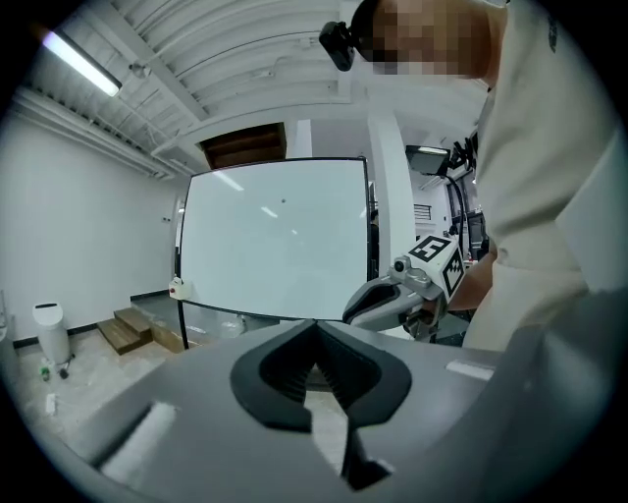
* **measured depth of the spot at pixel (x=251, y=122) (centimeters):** 132.9
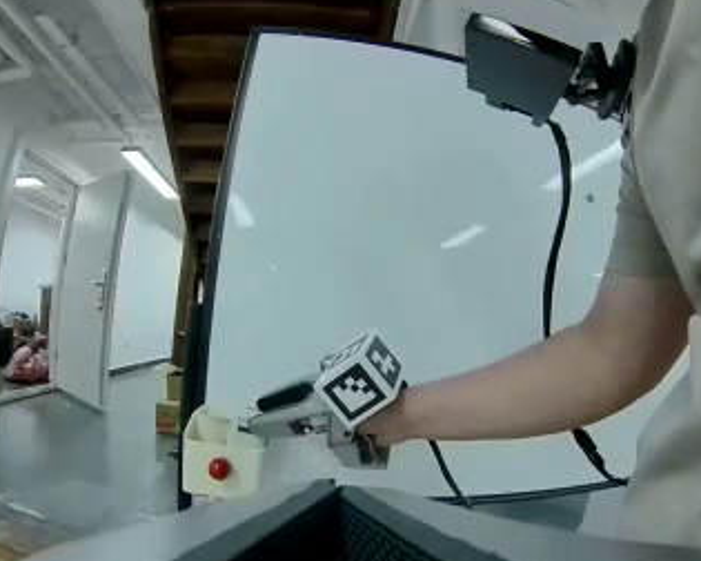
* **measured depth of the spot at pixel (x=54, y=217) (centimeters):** 395.8
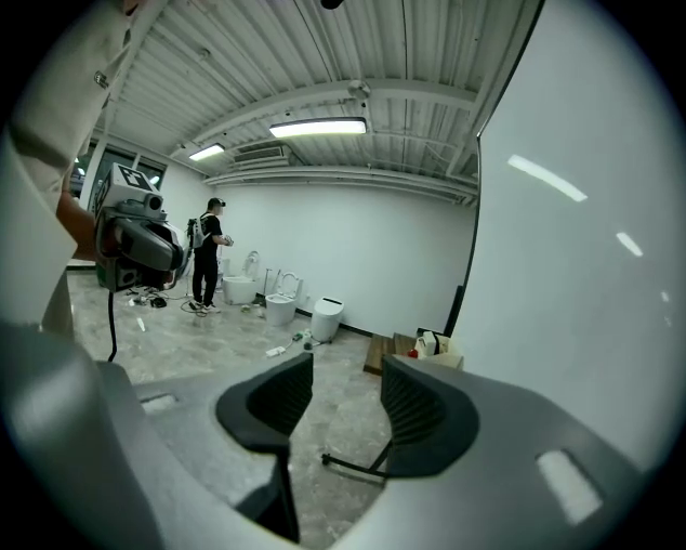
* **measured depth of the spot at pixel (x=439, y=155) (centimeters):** 177.8
